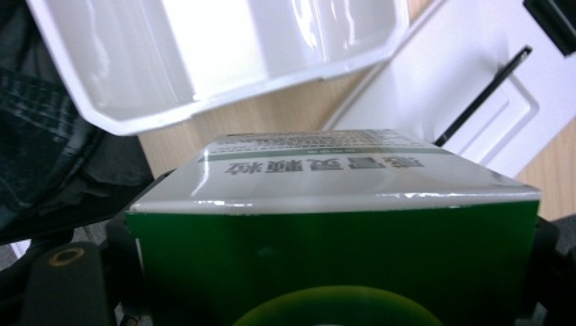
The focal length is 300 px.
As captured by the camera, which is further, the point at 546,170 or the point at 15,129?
the point at 546,170

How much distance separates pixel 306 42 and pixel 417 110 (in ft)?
0.43

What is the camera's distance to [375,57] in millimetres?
286

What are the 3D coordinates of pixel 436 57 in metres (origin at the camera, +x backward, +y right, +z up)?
(-0.292, 0.149, 0.106)

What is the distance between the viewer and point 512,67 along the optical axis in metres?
0.28

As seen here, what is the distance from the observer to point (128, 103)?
0.28 metres

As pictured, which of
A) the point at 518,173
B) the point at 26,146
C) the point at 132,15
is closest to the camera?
the point at 132,15

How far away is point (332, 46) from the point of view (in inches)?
11.05

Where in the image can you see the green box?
(333, 230)

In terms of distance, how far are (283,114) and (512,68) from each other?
22.6cm

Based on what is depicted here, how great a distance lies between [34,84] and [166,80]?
0.12 metres

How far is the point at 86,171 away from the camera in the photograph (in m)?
0.30

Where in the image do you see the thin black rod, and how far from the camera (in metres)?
(484,95), 0.283 metres

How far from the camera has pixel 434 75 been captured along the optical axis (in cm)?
29.5

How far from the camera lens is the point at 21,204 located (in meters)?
0.30

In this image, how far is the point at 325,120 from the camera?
295 mm

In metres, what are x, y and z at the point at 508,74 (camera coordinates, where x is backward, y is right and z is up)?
(-0.282, 0.214, 0.087)

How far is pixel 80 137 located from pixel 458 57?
0.38m

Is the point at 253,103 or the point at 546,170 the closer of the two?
the point at 253,103
